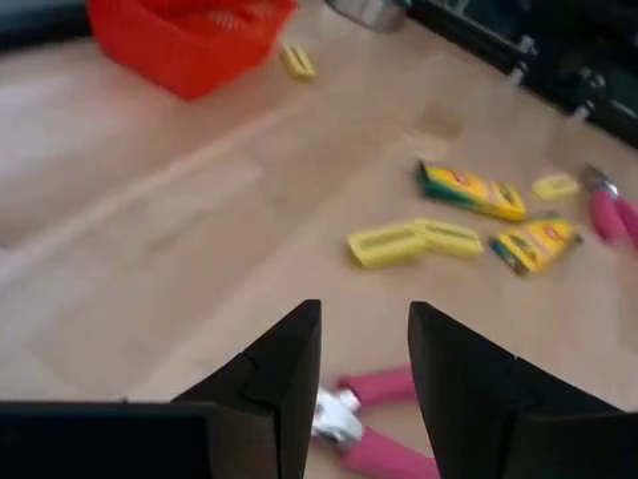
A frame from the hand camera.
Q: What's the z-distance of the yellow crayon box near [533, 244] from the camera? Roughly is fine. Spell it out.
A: thirty-five centimetres
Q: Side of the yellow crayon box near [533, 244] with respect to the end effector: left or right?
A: right
